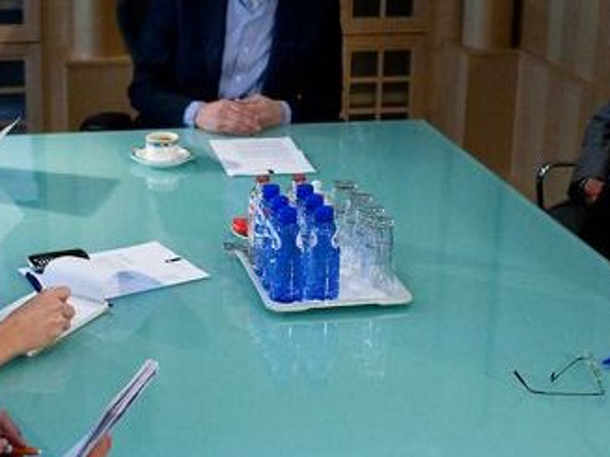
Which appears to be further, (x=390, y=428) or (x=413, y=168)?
(x=413, y=168)

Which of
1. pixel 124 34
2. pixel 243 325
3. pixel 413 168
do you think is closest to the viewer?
pixel 243 325

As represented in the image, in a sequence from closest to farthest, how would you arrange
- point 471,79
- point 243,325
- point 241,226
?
point 243,325 < point 241,226 < point 471,79

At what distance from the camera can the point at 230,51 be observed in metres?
3.74

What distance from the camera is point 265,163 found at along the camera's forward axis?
3.02 m

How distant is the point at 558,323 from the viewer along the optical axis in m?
2.19

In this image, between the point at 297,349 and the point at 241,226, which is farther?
the point at 241,226

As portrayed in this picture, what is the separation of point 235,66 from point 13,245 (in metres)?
1.44

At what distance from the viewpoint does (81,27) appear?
4.69 m

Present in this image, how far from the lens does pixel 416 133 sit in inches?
133

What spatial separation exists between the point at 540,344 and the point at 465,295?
0.22 meters

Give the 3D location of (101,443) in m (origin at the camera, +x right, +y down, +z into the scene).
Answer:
(-0.25, 0.26, 1.56)

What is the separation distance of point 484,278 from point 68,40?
9.46 feet

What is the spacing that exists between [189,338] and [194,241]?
0.46 meters

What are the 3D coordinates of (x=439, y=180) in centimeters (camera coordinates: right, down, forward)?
(30, -11, 297)

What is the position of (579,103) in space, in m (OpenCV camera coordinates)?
(0.93, -0.42, 4.48)

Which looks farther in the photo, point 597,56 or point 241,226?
point 597,56

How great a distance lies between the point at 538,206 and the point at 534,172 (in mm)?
1961

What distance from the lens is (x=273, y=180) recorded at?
2.88 meters

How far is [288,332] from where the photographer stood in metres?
2.10

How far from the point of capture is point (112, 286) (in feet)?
7.38

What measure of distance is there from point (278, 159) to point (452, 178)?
403 mm

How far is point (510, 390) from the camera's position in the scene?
1932 millimetres
